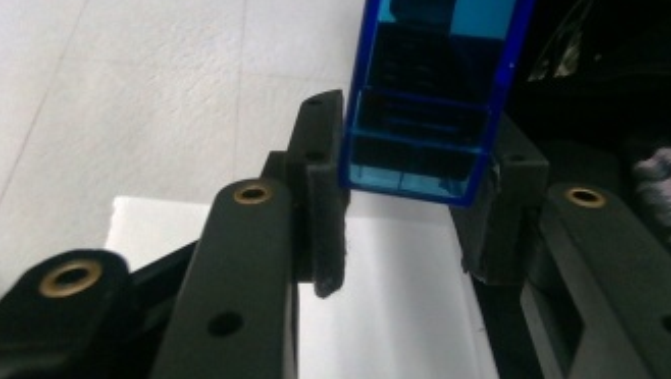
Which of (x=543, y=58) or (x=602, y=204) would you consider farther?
(x=543, y=58)

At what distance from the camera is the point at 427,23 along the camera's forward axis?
0.266 ft

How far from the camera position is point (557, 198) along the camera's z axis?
0.076 m

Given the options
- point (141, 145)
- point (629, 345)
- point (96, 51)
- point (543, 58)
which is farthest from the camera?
point (543, 58)

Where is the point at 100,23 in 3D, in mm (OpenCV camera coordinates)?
(-136, -97, 261)

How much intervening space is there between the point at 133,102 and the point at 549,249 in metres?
0.216

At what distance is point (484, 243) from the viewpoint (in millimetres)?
89

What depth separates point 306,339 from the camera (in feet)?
0.580

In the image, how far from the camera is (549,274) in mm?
79

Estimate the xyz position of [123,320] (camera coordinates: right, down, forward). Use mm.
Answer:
(-29, 18, 63)

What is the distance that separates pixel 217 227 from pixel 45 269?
0.024 meters

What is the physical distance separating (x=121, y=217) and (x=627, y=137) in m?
0.346

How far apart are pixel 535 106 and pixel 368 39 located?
0.352 meters

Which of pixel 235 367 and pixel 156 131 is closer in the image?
pixel 235 367

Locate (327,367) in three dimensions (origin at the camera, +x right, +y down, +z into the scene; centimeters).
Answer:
(-0.3, 6.8, 17.2)

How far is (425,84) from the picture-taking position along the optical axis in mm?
85

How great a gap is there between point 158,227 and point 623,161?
0.311 metres

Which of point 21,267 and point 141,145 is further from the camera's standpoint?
point 141,145

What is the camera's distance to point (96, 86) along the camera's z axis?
23.3 cm

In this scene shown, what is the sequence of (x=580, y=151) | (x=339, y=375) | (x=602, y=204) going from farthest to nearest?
(x=580, y=151)
(x=339, y=375)
(x=602, y=204)

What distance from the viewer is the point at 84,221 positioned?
0.623 ft

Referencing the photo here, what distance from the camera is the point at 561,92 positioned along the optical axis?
35.6 cm

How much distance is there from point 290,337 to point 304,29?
0.868 ft
